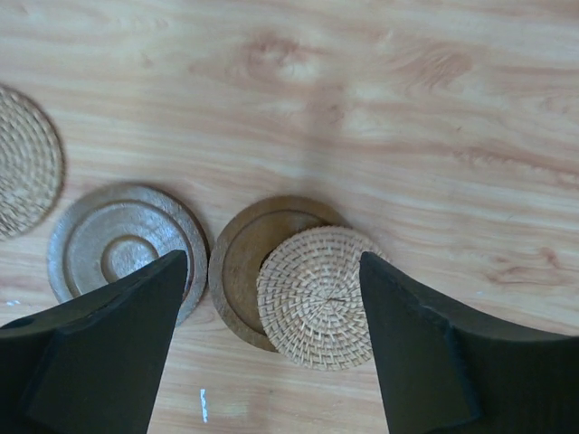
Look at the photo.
The brown coaster at (237, 262) — depth? (Unit: cm) Use a full sentence.
Answer:
From the viewpoint of this photo, the brown coaster at (237, 262) is 24.1 centimetres away.
Determine whether the spot at (99, 309) or the spot at (562, 287) is closer to the camera. Use a full sentence.
Answer:
Of the spot at (99, 309) and the spot at (562, 287), the one in front from the camera's view is the spot at (99, 309).
What depth would a depth sensor at the camera report for the dark ringed coaster at (118, 249)? (Unit: cm) Use a full sentence.
Answer:
Measured from the camera, the dark ringed coaster at (118, 249) is 24.1 centimetres away.
What depth does the camera see the woven coaster at (315, 297) at? (Unit: cm) Use a full sentence.
Answer:
The distance between the lens and the woven coaster at (315, 297) is 24.0 centimetres.
Tell me the distance between the camera and the spot at (137, 132). (Unit: cm) Use a full sentence.
Answer:
Seen from the camera, the spot at (137, 132) lies at a depth of 24.1 centimetres.
Give me the direct distance from the dark ringed coaster at (118, 249) to the woven coaster at (315, 297). (Unit: cm) Use a full sentence.
Answer:
distance from the dark ringed coaster at (118, 249) to the woven coaster at (315, 297) is roughly 13.9 centimetres
The spot at (105, 87) is less than 40 centimetres from camera, true? Write 1 for yes and 0 for no.
Answer:
1
